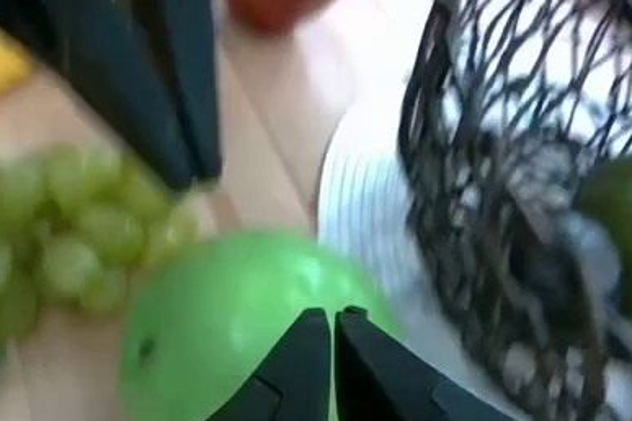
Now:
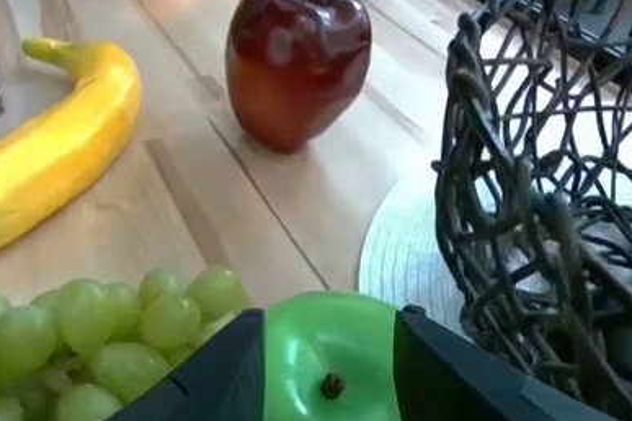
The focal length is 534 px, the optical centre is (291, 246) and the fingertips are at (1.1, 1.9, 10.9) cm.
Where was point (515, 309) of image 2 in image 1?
[448, 220]
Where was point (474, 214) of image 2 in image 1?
[431, 133]
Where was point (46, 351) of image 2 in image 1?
[34, 205]
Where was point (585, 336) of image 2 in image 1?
[493, 252]
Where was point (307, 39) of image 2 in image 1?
out of view
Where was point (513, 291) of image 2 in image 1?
[451, 205]
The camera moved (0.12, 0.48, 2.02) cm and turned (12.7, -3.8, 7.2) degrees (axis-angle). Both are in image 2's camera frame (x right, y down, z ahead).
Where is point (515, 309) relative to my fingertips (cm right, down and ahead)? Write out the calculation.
Match in image 1: (448, 220)
Lens distortion: small
Without the rotation = (448, 220) rotated by (-12.7, 3.8, -7.2) degrees = (492, 317)
Shift in x = 492 - 515 = -23 px
Pixels from centre = 492 - 291 = 201 px
Depth = (focal length * move right - pixels from centre * move ahead) / shift = (534 * 0.12 - 201 * 2.02) / (-23) = (64.08 - 406.02) / (-23) = -341.94 / (-23) = 14.9 cm
Right of the camera = (x - centre x) * depth / focal length = (515 - 291) * 14.9 / 534 = 6.3 cm
Down from the camera = (y - centre y) * depth / focal length = (309 - 246) * 14.9 / 534 = 1.8 cm
Offset = (right, down, depth) - fingertips = (6.3, 1.8, 14.9) - (1.1, 1.9, 10.9) = (5.2, -0.1, 4.0) cm
Between the fingers? no
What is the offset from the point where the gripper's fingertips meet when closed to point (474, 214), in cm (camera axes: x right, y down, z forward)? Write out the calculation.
Match in image 1: (431, 133)
Lens distortion: small
Without the rotation = (431, 133) rotated by (-12.7, 3.8, -7.2) degrees = (458, 233)
Shift in y = 233 - 214 = 19 px
Pixels from centre = 233 - 246 = -13 px
Depth = (focal length * move down - pixels from centre * move ahead) / shift = (534 * 0.48 - (-13) * 2.02) / 19 = (256.32 - (-26.26)) / 19 = 282.58 / 19 = 14.9 cm
Right of the camera = (x - centre x) * depth / focal length = (474 - 291) * 14.9 / 534 = 5.1 cm
Down from the camera = (y - centre y) * depth / focal length = (214 - 246) * 14.9 / 534 = -0.9 cm
Offset = (right, down, depth) - fingertips = (5.1, -0.9, 14.9) - (1.1, 1.9, 10.9) = (4.0, -2.8, 4.0) cm
Between the fingers? no
